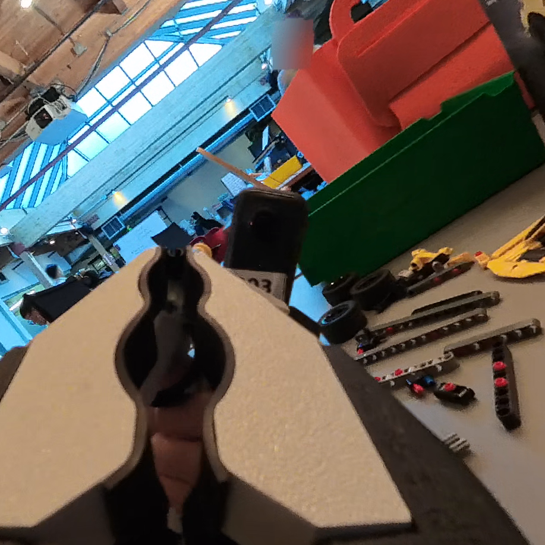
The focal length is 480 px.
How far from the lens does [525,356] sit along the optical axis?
11.81 inches

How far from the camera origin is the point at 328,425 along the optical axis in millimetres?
80

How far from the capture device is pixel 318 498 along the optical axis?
6.7cm

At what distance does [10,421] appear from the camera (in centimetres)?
7.0

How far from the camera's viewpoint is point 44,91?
457.5 centimetres

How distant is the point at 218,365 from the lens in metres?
0.098

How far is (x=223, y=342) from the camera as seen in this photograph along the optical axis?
0.096 m

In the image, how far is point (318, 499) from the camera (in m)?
0.067
